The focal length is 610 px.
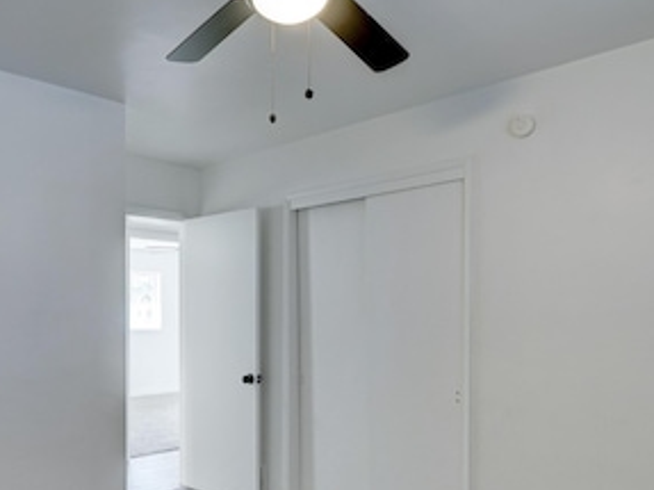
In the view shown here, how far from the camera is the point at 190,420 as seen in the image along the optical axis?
4.37 meters

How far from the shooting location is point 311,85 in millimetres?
3085

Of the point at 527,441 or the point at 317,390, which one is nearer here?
the point at 527,441

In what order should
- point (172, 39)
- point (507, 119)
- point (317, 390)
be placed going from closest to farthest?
point (172, 39) → point (507, 119) → point (317, 390)

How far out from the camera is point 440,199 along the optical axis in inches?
133

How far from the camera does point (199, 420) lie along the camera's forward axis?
431 centimetres

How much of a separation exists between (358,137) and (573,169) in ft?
4.17

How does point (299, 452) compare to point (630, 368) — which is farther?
point (299, 452)

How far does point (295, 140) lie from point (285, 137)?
0.07 m

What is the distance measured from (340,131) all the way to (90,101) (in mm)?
1468

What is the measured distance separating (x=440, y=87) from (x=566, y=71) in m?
0.56

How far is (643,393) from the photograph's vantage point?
261 centimetres

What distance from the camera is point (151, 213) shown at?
4.31 meters

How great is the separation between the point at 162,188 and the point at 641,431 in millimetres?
3338

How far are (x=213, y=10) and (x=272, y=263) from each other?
2050 mm

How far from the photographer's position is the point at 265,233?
13.7 feet

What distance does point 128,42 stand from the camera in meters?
2.55

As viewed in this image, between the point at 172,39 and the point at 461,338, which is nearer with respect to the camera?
the point at 172,39

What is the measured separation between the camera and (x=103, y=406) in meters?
3.01

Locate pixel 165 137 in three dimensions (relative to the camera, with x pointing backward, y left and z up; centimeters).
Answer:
(-388, 105, 67)

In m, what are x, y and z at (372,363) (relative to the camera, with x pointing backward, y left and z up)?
(-3.55, -0.25, -0.71)

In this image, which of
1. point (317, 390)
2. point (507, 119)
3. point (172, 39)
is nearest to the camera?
point (172, 39)

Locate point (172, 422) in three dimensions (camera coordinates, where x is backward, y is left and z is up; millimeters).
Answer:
(-6887, 1873, -2132)
